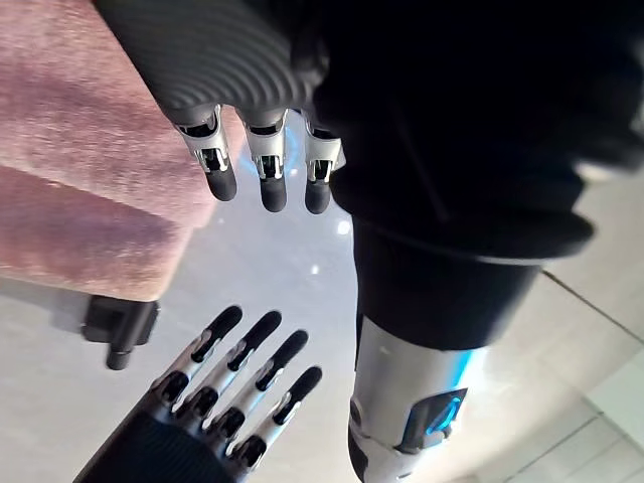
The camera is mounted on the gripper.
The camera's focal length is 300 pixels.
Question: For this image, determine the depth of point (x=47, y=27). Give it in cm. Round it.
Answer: The depth is 12 cm.

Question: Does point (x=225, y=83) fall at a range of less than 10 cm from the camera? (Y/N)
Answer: Y

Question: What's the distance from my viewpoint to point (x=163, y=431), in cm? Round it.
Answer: That's 13 cm.

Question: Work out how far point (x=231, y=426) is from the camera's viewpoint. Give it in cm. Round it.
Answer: Roughly 15 cm from the viewpoint.

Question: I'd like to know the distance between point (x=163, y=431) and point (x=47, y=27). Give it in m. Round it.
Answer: Best guess: 0.17 m.

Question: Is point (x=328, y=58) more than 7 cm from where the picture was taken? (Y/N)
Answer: N

